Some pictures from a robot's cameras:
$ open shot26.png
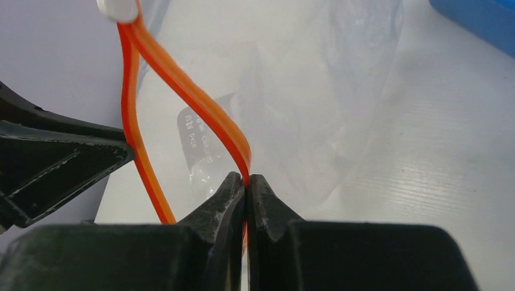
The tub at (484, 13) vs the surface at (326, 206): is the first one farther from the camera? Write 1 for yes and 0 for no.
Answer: 0
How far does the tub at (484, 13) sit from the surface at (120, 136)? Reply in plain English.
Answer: About 14.2 in.
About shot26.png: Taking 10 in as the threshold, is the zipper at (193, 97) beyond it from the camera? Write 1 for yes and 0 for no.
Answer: 0
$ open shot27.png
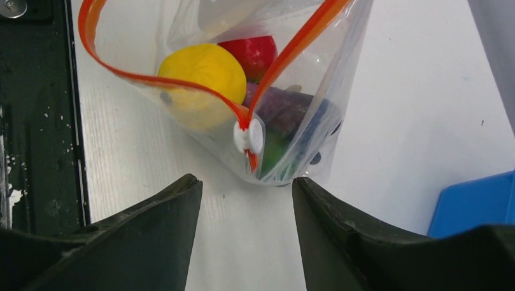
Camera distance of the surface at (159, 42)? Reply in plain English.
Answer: The camera is 13.4 in from the surface at (159, 42).
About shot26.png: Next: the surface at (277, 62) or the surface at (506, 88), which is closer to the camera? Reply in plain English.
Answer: The surface at (506, 88) is nearer the lens.
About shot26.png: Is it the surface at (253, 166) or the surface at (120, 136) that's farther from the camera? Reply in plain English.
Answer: The surface at (253, 166) sits farther back.
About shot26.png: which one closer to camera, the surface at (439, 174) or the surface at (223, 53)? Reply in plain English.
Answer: The surface at (439, 174) is in front.
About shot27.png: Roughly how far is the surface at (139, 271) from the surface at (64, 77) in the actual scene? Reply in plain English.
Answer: Around 12.4 in, point to point.
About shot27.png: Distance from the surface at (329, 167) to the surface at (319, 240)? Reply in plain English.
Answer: My estimate is 11.4 in.
